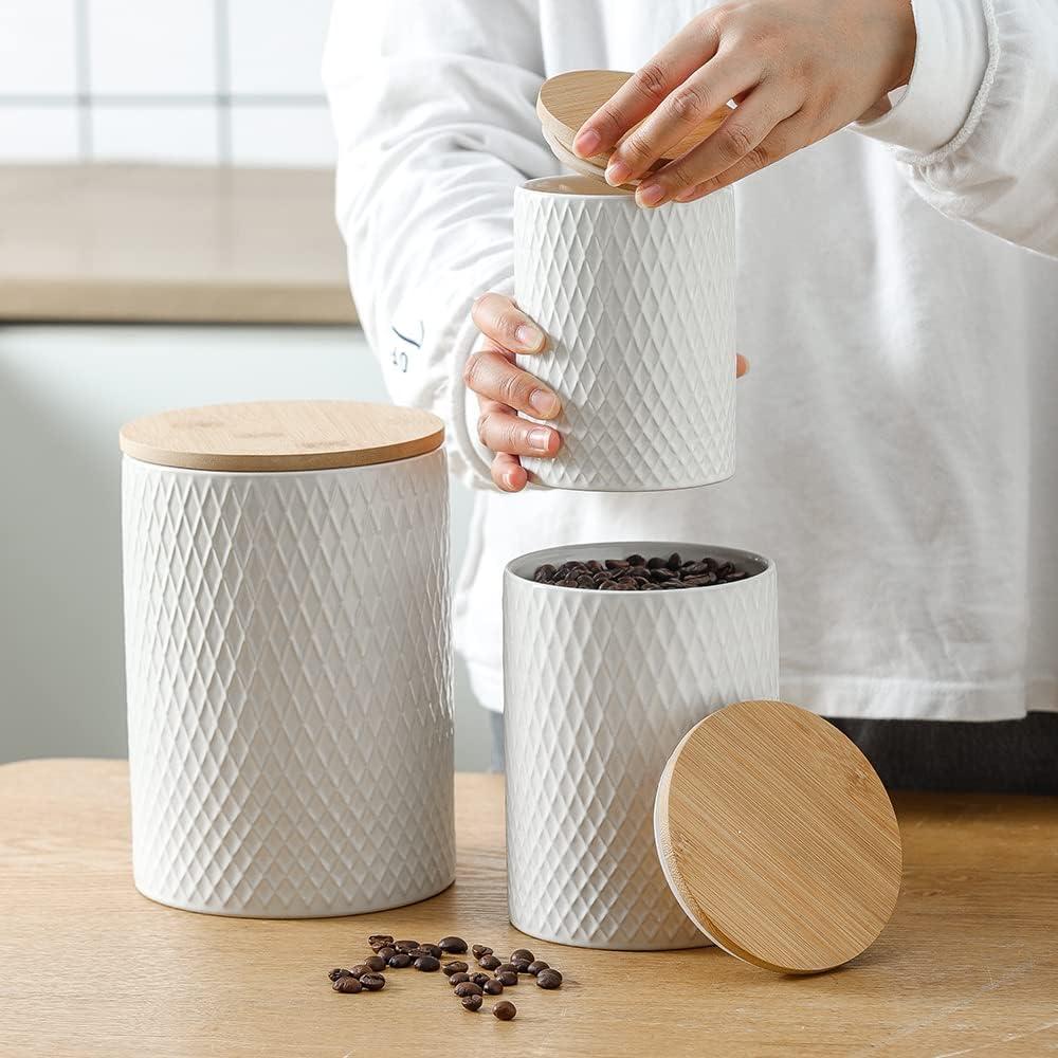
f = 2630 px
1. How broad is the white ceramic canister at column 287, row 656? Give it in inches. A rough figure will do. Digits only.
5
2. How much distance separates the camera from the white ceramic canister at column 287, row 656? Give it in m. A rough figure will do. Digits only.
1.05
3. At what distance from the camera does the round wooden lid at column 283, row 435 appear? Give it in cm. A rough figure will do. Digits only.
108
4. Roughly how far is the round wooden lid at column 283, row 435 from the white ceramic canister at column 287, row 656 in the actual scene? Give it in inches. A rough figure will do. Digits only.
4
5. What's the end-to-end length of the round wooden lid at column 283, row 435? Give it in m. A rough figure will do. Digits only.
0.13
